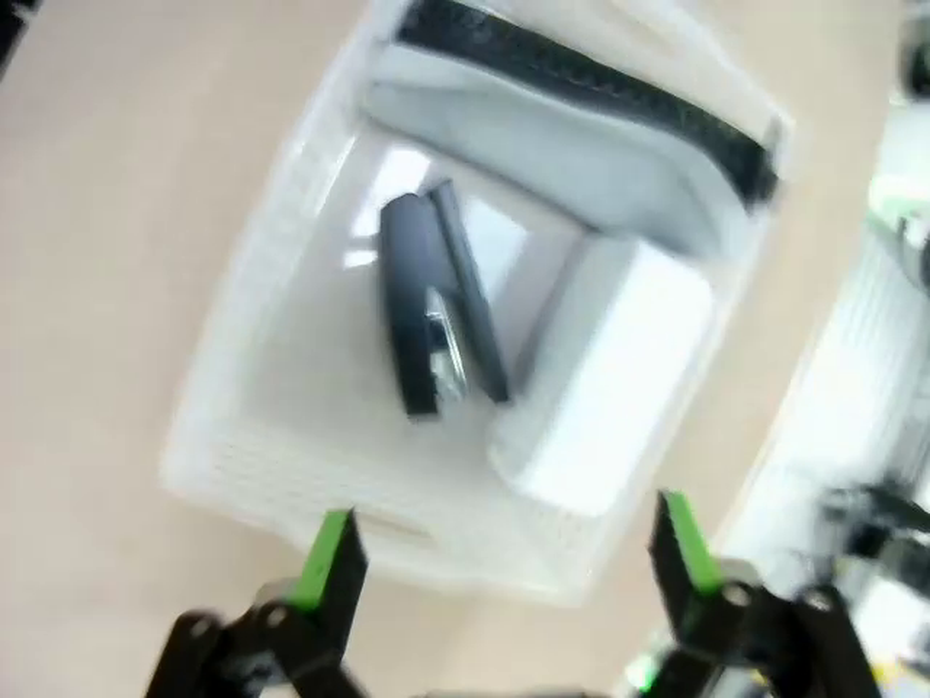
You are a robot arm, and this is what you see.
> Work out how long the box is. Report lengths in cm.
13 cm
> Guess how far the box is from the lens. Report lengths in cm.
23 cm
> Which of the pouch and the basket is at the greater distance from the camera?
The basket
> From where this photo was taken, how far away is the stapler in cm?
25 cm
